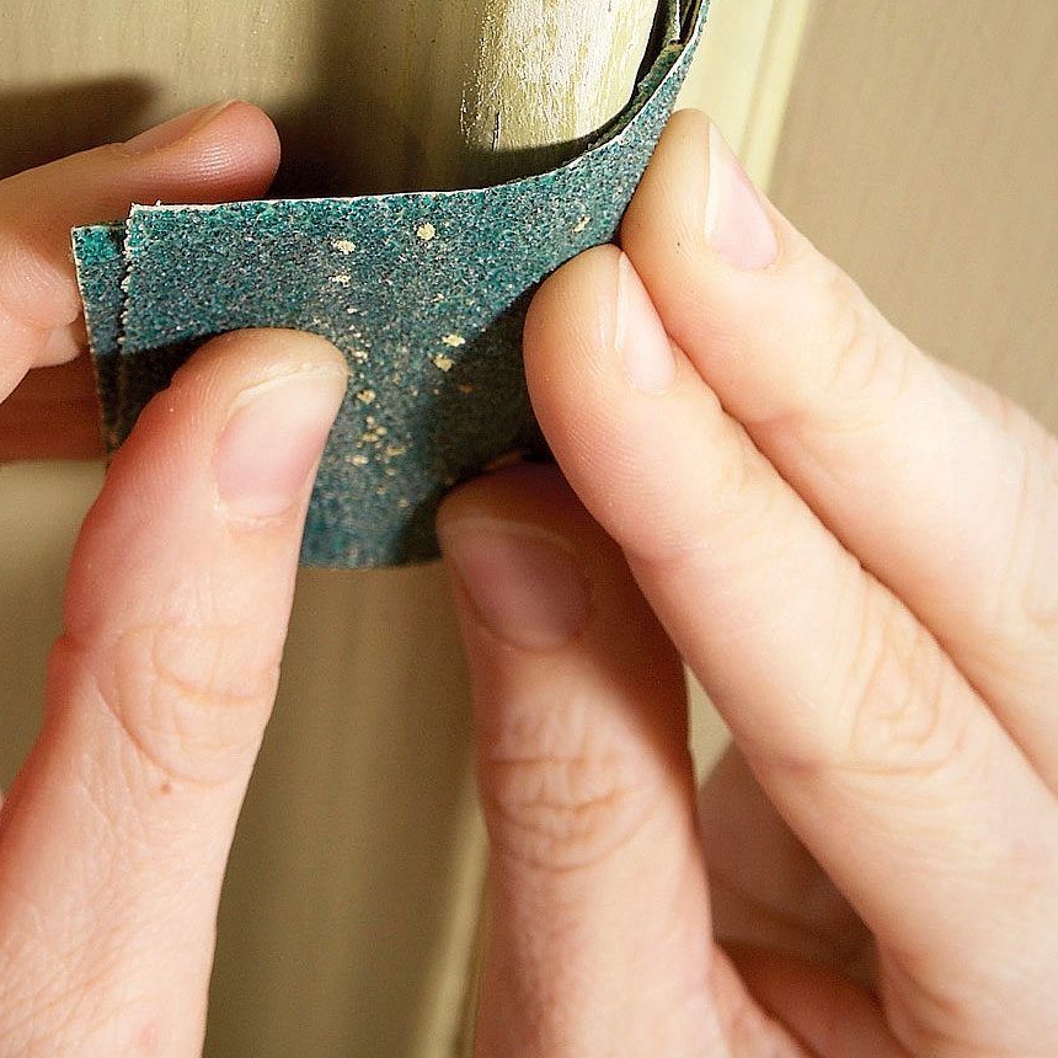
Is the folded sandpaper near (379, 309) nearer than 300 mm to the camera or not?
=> Yes.
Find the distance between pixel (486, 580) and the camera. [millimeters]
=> Around 206 mm.
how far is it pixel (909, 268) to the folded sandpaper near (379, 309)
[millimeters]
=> Around 77 mm.
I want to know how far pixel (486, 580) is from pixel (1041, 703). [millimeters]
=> Around 65 mm.
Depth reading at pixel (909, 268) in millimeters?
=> Around 229 mm.
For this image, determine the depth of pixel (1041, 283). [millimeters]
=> Around 228 mm.
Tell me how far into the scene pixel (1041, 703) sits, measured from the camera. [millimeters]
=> Around 220 mm.
